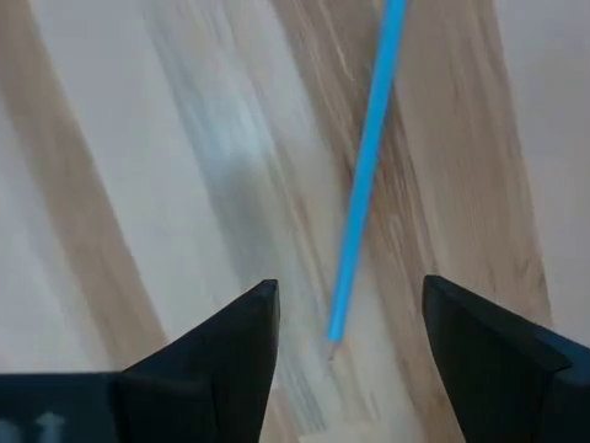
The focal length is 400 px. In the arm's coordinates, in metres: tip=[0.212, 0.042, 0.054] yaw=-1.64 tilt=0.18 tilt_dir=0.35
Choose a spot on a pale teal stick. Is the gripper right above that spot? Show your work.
Pale teal stick: at (391, 26)
Going straight down, the gripper lands at: (348, 247)
Offset right in the picture ~ 0.015 m
Offset up in the picture ~ 0.085 m
Picture right, in the arm's axes = (cos(yaw), sin(yaw)) = (cos(-1.64), sin(-1.64)) = (-0.069, -0.998)
Picture up, in the arm's axes = (-sin(yaw), cos(yaw)) = (0.998, -0.069)
Move = offset right * picture right + offset up * picture up = 0.015 * (-0.069, -0.998) + 0.085 * (0.998, -0.069) = (0.084, -0.021) m
Goal = tip + move = (0.212, 0.042) + (0.084, -0.021) = (0.296, 0.021) m
Length of the move = sqrt(0.084**2 + (-0.021)**2) = 0.087 m
Lined up (within 0.02 m)? 0.087 >= 0.02, so no
